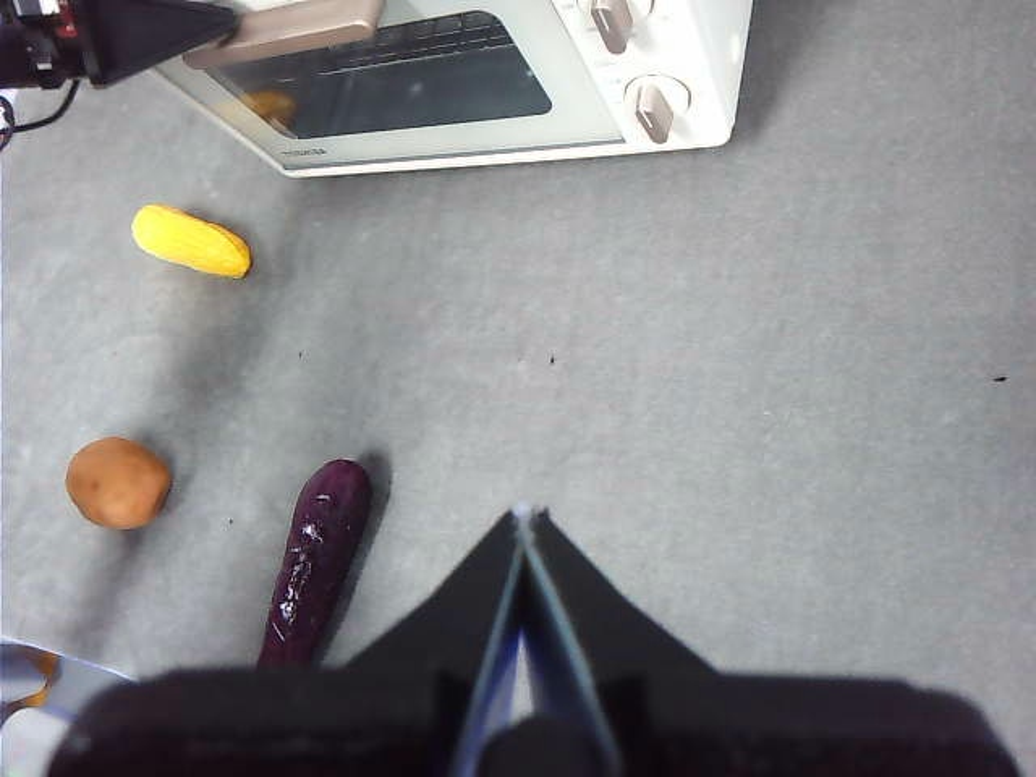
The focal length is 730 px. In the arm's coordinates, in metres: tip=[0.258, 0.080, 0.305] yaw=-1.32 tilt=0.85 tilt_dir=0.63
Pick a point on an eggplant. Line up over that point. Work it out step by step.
Eggplant: at (311, 557)
Spot straight below the gripper: (744, 639)
Offset right in the picture ≈ -0.257 m
Offset up in the picture ≈ 0.051 m
Picture right, in the arm's axes = (cos(yaw), sin(yaw)) = (cos(-1.32), sin(-1.32)) = (0.248, -0.969)
Picture up, in the arm's axes = (-sin(yaw), cos(yaw)) = (0.969, 0.248)
Move = offset right × picture right + offset up × picture up = -0.257 × (0.248, -0.969) + 0.051 × (0.969, 0.248) = (-0.014, 0.262) m
Target = tip + move = (0.258, 0.080) + (-0.014, 0.262) = (0.244, 0.342) m
Distance to move = √((-0.014)² + 0.262²) = 0.262 m
Already lined up (within 0.02 m)? 0.262 ≥ 0.02, so no
